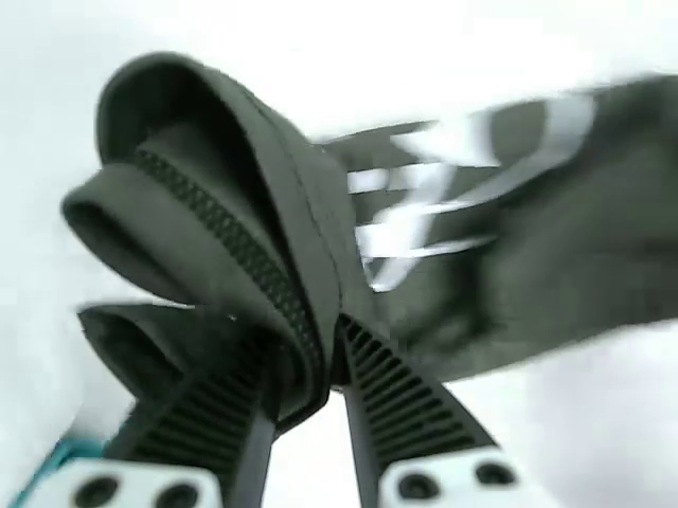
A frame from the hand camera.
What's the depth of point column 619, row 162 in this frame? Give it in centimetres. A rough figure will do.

The camera is 20 cm from point column 619, row 162.

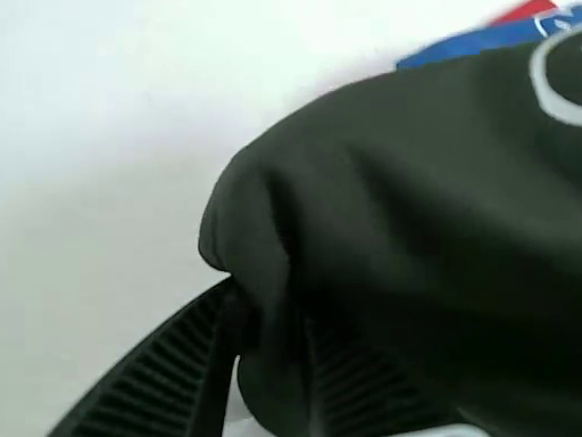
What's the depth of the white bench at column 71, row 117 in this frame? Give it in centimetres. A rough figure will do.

The camera is 25 cm from the white bench at column 71, row 117.

